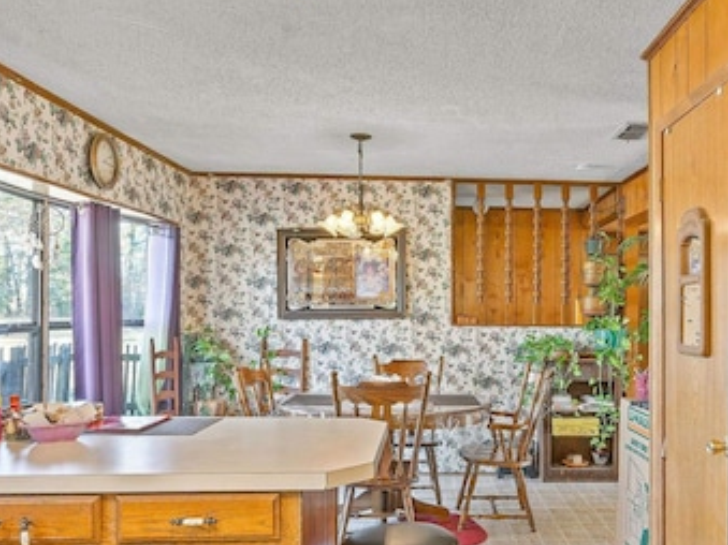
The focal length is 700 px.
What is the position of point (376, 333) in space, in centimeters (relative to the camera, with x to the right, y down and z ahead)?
(12, 52, 583)

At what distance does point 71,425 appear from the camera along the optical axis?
2.34 meters

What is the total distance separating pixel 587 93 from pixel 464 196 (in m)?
2.76

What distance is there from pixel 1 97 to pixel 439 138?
2336 mm

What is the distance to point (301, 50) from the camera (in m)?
3.09

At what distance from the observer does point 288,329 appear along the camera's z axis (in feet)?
19.3

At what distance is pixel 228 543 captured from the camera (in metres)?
1.77

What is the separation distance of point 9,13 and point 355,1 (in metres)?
1.28

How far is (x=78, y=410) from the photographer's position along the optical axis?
2.39 m

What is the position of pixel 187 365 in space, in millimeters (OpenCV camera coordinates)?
(-1346, 746, 5655)

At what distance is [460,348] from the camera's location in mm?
5798

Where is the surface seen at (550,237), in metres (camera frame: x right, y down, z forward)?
(1.77, -0.33, 6.48)

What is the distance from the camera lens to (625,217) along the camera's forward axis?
5556 millimetres

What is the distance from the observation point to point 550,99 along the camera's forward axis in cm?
360

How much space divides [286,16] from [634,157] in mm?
3036

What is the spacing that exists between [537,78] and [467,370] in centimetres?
305

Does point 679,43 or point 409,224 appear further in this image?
point 409,224

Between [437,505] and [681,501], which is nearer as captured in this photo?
[681,501]

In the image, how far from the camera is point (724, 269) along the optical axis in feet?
6.68

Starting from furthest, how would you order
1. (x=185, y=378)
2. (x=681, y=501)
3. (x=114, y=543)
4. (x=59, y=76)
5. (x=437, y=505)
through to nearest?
(x=185, y=378) → (x=437, y=505) → (x=59, y=76) → (x=681, y=501) → (x=114, y=543)

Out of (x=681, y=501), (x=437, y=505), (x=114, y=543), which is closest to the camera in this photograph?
(x=114, y=543)

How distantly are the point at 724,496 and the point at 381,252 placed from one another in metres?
4.08

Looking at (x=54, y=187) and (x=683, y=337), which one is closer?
(x=683, y=337)
